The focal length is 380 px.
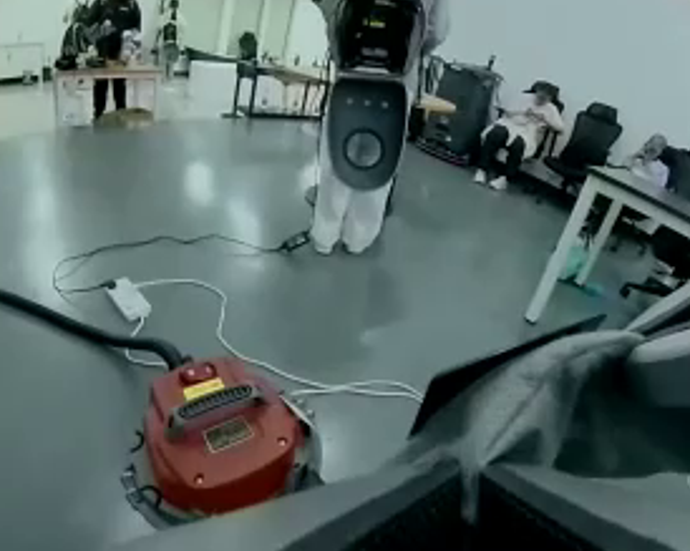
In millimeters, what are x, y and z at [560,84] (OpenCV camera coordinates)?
(2259, -2194, 3496)

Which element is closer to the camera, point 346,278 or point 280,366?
point 280,366

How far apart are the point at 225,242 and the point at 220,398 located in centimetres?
138.9

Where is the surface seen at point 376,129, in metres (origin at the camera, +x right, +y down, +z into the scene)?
(0.105, -0.572, 1.455)

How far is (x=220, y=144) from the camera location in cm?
317.8

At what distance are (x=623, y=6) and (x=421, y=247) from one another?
3691mm

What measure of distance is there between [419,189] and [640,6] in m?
3.21

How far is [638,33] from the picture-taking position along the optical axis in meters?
2.78

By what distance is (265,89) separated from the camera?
14.464ft

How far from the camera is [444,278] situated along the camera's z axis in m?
1.85

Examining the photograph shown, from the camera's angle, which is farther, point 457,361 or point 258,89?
point 258,89

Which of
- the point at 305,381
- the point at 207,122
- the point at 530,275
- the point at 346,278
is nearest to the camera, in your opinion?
the point at 305,381

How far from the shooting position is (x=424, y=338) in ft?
4.68

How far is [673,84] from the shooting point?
8.780 feet

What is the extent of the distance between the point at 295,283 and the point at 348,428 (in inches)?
28.83

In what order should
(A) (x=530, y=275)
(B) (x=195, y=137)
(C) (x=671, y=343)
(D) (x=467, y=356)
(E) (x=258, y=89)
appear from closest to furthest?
(C) (x=671, y=343) → (D) (x=467, y=356) → (A) (x=530, y=275) → (B) (x=195, y=137) → (E) (x=258, y=89)

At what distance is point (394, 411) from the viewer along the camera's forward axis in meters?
1.12

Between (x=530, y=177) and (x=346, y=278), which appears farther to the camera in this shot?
(x=530, y=177)

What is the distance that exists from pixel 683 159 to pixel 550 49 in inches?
102.40

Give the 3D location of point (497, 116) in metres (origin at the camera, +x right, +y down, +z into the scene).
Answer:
(1.671, -1.873, 3.963)

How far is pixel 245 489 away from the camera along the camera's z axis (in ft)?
1.56

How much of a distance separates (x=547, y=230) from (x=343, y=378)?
237.4 cm

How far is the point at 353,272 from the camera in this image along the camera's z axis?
1.76 metres
